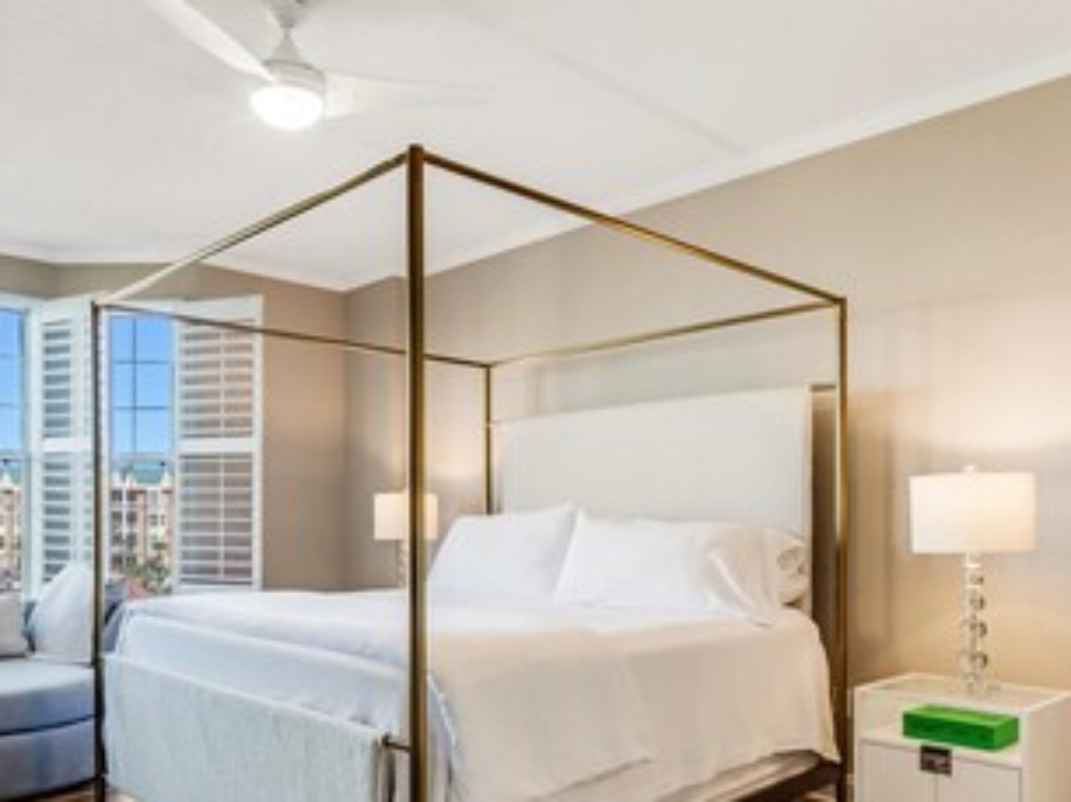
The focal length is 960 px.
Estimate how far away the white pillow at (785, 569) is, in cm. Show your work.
Edge pixels: (785, 530), (798, 609)
Real span ≈ 30.5 cm
Span in the image = √((798 - 785)² + (609 - 530)²) = 80 px
Depth = focal length × real span / span in the image = 960 × 30.5 / 80 = 366.0 cm
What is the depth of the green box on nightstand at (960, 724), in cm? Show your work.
Edge pixels: (901, 720), (1020, 734)
Real span ≈ 36.3 cm
Span in the image = √((1020 - 901)² + (734 - 720)²) = 120 px
Depth = focal length × real span / span in the image = 960 × 36.3 / 120 = 290.4 cm
